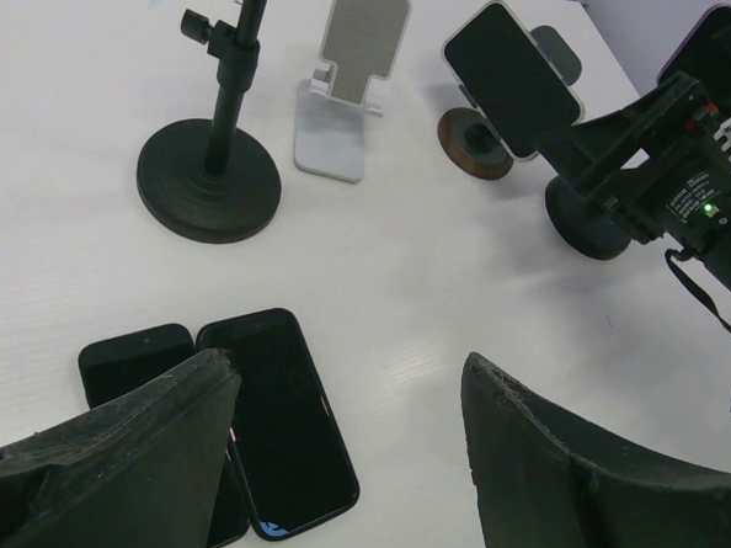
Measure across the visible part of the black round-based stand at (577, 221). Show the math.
Actual size ≈ 10.2 cm
Opposite edges: (546, 197), (620, 253)
Apparent size = √((620 - 546)² + (253 - 197)²) = 93 px
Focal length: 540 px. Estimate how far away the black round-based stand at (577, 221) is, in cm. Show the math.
Distance from the camera = focal length × actual size / apparent size = 540 × 10.2 / 93 = 59.2 cm
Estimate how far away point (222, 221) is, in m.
0.408
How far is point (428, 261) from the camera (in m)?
0.487
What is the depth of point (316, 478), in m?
0.358
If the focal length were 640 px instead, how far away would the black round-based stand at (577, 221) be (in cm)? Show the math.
Distance from the camera = focal length × actual size / apparent size = 640 × 10.2 / 93 = 70.2 cm
